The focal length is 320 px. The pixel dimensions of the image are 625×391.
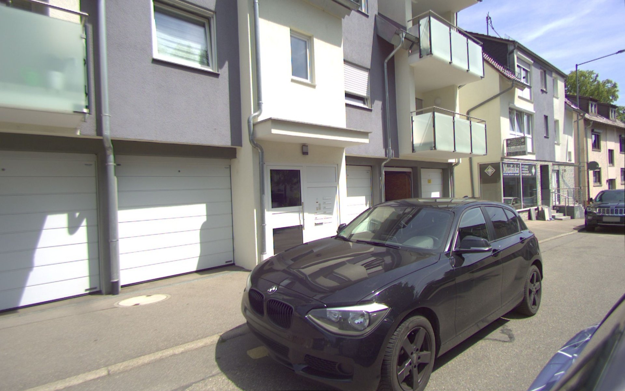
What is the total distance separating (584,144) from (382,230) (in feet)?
91.6

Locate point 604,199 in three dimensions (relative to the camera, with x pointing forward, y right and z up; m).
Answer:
(14.04, 12.87, -0.34)

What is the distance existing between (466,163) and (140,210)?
14.9 meters

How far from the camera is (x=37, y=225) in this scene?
4.92 m

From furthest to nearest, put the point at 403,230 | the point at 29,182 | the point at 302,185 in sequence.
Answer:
1. the point at 302,185
2. the point at 29,182
3. the point at 403,230

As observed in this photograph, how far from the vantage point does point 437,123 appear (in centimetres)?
971

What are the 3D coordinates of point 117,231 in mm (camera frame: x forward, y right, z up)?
(5425, -3203, -648)

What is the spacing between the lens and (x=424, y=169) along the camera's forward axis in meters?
12.8

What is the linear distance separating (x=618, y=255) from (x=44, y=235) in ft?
39.5

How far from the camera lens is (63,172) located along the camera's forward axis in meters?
5.16

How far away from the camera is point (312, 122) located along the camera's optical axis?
652 cm

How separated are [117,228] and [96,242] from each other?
37 centimetres

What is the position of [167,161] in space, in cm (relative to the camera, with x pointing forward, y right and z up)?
(624, -271, 56)

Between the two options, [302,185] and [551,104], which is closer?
[302,185]

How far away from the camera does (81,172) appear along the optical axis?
210 inches

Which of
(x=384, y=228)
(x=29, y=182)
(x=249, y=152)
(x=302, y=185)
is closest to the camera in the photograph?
(x=384, y=228)

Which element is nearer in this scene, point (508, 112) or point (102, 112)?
point (102, 112)

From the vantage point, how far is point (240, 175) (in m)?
6.80

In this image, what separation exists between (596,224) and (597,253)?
690 cm

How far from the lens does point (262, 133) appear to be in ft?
20.3

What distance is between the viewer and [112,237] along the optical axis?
16.9ft

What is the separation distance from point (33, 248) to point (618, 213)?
59.1 feet

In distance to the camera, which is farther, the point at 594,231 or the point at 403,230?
the point at 594,231
